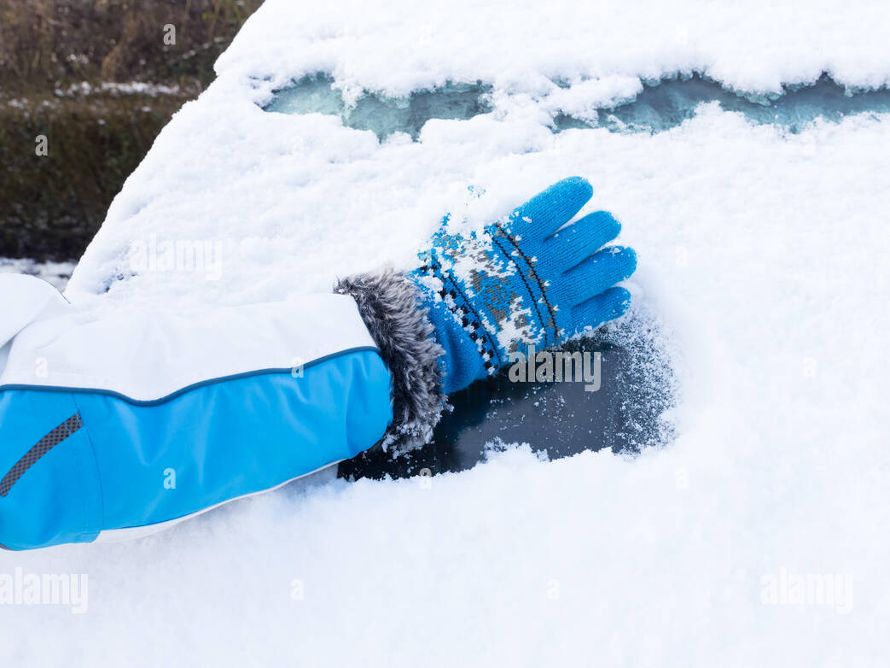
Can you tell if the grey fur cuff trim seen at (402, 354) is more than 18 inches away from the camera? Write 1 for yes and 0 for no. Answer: 1
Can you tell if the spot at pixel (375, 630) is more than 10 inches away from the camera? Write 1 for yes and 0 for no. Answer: 1
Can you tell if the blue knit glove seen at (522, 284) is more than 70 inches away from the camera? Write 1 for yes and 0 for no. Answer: 0
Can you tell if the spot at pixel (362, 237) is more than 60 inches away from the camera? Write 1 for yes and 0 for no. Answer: 0
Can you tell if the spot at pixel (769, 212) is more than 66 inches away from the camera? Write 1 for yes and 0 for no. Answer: 0
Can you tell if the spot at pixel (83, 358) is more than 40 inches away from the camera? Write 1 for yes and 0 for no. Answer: 0
